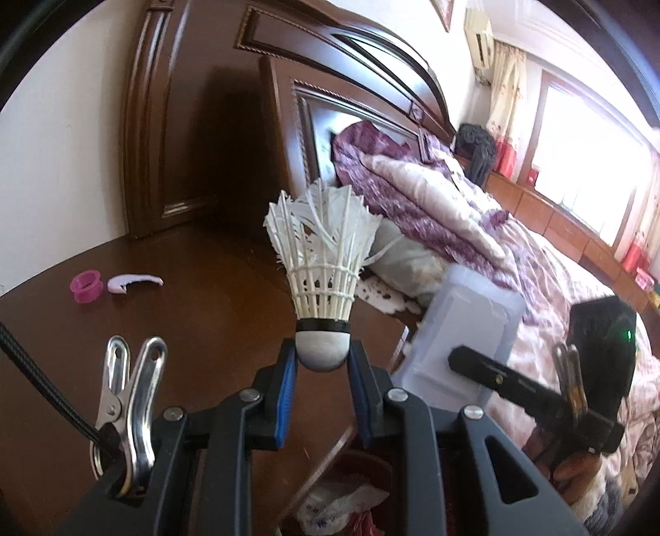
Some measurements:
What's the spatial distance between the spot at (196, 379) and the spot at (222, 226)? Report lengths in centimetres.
28.4cm
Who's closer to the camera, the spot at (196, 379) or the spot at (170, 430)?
the spot at (170, 430)
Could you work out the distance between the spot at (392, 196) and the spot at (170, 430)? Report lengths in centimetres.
44.3cm
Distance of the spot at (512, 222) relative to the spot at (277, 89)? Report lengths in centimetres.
86.8cm
